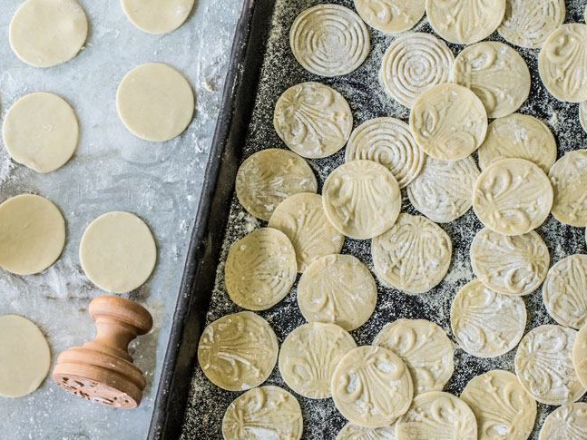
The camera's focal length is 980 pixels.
> Looking at this photo, what's the depth of the spiral pattern pasta disc near [329, 40]? [centimetres]
61.9
> 2.1 centimeters wide hole, the spiral pattern pasta disc near [329, 40] pass or not
No
> Is the plain round dough disc near [118, 251] more than 2.4 centimeters in width?
Yes
> I want to know how far the plain round dough disc near [118, 251] is from the camera. [centimetres]
64.2
